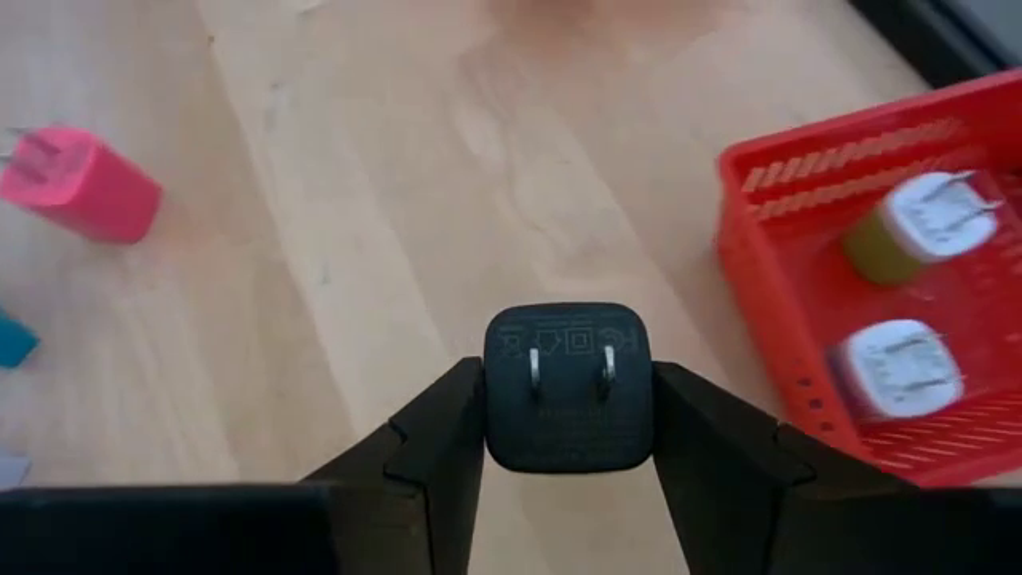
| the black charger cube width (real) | 29 millimeters |
